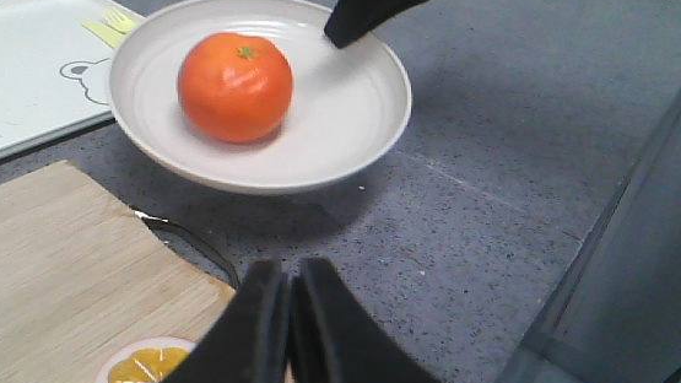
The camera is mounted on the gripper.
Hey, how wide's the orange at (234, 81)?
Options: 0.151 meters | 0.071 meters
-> 0.071 meters
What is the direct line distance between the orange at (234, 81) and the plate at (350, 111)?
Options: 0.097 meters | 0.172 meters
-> 0.097 meters
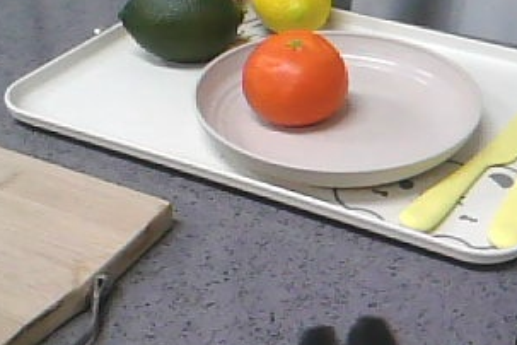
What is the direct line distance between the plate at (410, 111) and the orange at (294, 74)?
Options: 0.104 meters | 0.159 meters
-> 0.104 meters
